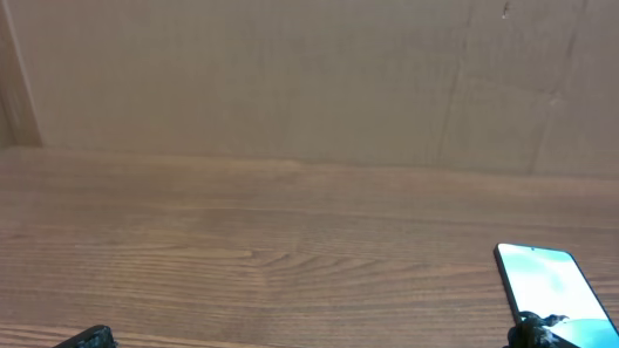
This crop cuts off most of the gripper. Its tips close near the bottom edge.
What's the along-axis gap between the gripper tips and the phone? Around 21.6 centimetres.
Is the phone to the gripper's left or to its right? Right.
